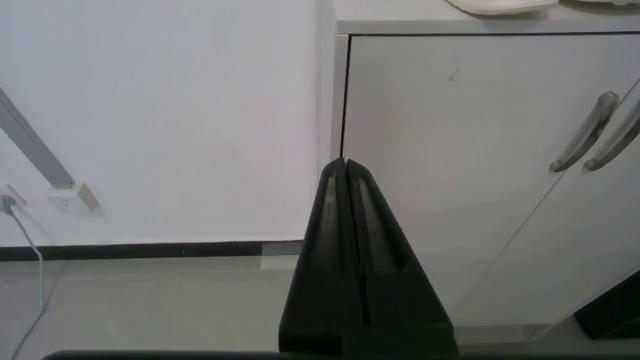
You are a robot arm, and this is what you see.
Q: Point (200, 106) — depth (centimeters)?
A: About 55.6 cm
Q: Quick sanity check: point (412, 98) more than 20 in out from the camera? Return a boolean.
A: False
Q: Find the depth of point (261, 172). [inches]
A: About 26.2 in
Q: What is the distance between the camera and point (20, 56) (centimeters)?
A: About 48.8 cm
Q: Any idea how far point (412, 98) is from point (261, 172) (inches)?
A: About 17.9 in
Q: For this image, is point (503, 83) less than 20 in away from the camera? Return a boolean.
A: True
